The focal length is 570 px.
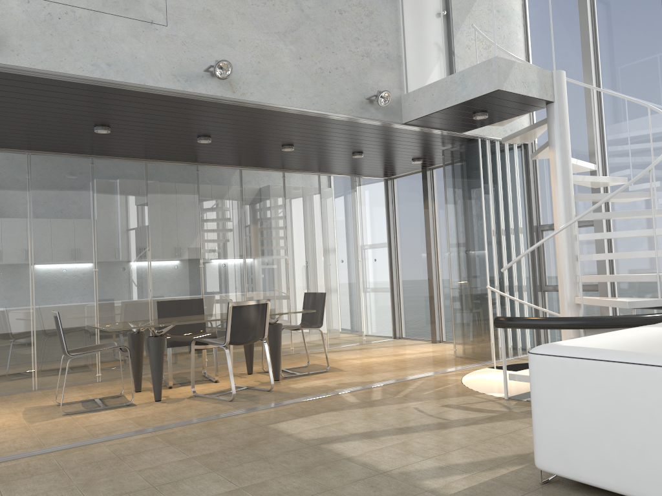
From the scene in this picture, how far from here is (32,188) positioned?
6526 millimetres

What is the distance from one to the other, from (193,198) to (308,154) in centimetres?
164

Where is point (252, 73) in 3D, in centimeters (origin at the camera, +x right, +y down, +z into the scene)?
(-70, -155, 509)

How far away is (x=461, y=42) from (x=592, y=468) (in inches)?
210

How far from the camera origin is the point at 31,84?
4381mm

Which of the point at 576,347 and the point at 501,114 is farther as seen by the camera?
the point at 501,114

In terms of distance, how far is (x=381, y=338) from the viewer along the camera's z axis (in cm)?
930

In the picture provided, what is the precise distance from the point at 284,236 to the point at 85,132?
10.7 feet

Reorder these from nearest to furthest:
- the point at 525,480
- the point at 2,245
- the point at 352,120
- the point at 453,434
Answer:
1. the point at 525,480
2. the point at 453,434
3. the point at 352,120
4. the point at 2,245

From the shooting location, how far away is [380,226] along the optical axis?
9466 millimetres

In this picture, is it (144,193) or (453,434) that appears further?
(144,193)

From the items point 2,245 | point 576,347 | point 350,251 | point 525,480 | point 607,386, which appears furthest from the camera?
point 350,251

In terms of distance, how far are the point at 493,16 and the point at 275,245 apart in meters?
4.36

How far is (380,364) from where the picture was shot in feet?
23.0

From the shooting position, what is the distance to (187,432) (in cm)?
432

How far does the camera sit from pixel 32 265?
21.2ft

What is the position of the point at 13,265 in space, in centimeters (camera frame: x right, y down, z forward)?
(-351, 20, 635)

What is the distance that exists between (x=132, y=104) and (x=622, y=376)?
4294 mm

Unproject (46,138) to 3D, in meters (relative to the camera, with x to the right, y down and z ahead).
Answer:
(-2.97, -1.14, 5.97)

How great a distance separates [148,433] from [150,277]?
3185 mm

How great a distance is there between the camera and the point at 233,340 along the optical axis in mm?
5422

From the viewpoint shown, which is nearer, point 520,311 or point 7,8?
point 7,8

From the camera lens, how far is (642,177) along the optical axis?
6.31 meters
